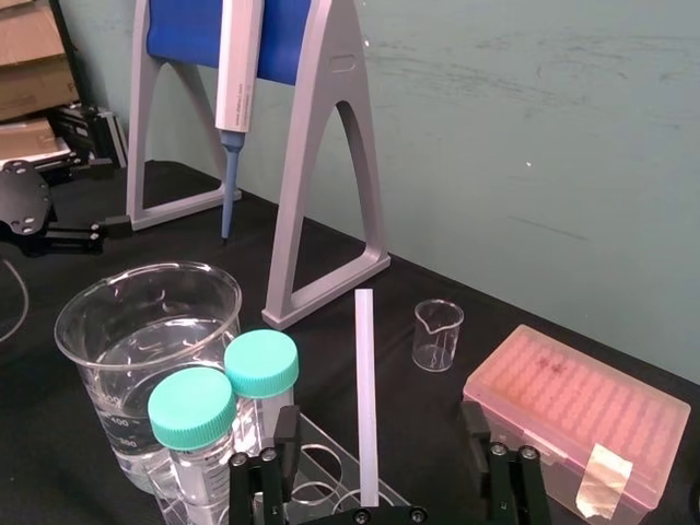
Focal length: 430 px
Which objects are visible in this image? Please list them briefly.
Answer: Beakers, capped bottles, pipette, stand, pipette tip box, cardboard boxes
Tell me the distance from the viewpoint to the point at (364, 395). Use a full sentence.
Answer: In this image, the depth of the point at (364, 395) is roughly 6.1 inches.
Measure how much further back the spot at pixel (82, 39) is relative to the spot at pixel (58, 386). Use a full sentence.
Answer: With the spot at pixel (58, 386) set to zero depth, the spot at pixel (82, 39) sits at 44.5 inches.
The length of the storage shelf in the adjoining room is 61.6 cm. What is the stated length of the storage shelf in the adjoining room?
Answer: The stated length of the storage shelf is 61.6 cm.
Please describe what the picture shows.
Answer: The picture shows a black work surface with glass beakers, capped bottles, a pipette hanging on a stand and a pink box, with dark gripper jaws at the lower edge.
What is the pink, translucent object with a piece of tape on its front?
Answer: A box of pipette tips
